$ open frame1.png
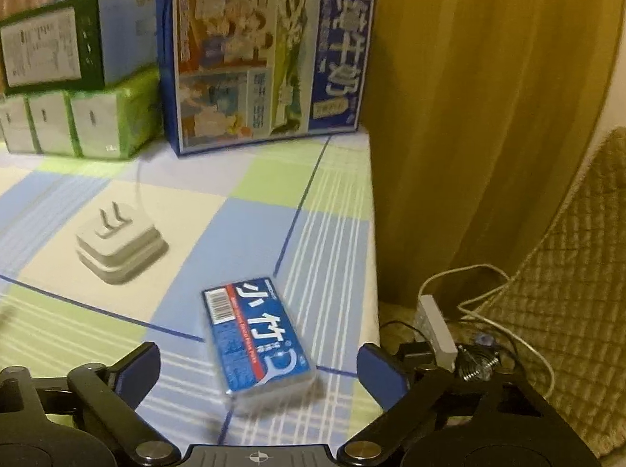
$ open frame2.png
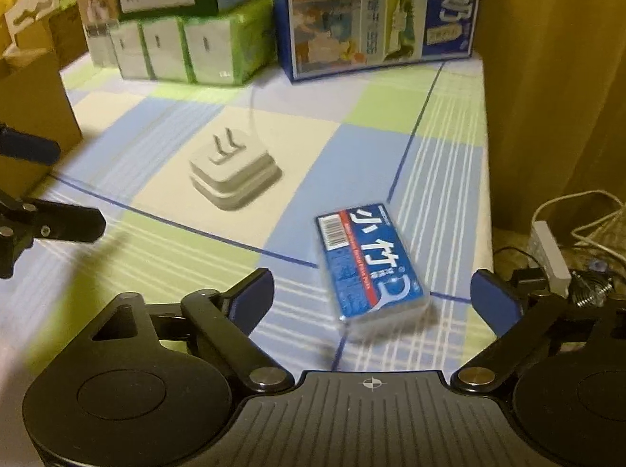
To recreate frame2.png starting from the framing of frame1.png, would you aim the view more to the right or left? Left.
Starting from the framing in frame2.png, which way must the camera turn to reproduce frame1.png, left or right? Right.
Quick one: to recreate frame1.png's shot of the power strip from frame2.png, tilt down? No.
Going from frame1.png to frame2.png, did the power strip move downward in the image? No.
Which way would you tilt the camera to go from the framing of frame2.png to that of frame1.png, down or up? Up.
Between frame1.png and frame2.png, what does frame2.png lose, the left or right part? Right.
